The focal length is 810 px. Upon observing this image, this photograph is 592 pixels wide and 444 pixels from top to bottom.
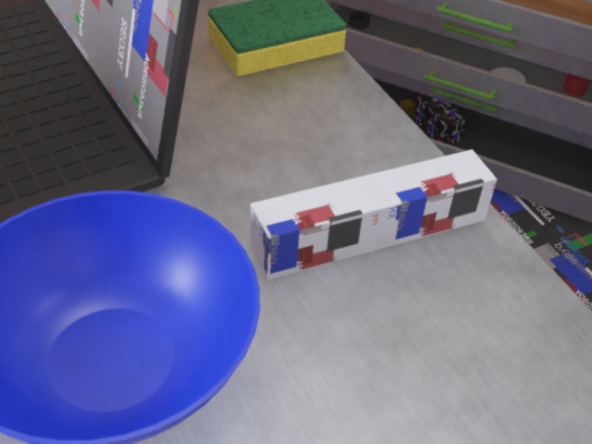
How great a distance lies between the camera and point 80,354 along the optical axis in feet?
1.71

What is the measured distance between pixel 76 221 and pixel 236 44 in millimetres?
261

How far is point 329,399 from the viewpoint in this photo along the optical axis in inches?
20.09

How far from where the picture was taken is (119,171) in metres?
0.63

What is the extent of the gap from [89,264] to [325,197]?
16.9 cm

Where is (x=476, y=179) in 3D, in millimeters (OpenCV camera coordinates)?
(133, -31, 596)

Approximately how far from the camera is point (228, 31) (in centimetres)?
74.4

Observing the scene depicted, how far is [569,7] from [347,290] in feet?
4.94

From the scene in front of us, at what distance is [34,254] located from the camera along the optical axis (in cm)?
53.6

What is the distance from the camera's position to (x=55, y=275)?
543 millimetres

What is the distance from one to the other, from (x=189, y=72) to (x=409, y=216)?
27.6 centimetres

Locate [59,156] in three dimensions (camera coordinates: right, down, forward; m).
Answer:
(-0.186, -0.051, 0.639)

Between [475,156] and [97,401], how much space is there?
0.33 metres

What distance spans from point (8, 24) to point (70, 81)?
11.4 cm

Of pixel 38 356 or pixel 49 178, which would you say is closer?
pixel 38 356

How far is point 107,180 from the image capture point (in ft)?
2.05

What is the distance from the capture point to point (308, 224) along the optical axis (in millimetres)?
555

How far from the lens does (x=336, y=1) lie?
2.01m

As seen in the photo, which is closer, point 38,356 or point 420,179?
point 38,356

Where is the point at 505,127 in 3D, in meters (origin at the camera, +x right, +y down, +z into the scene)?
(0.535, -0.242, 2.069)
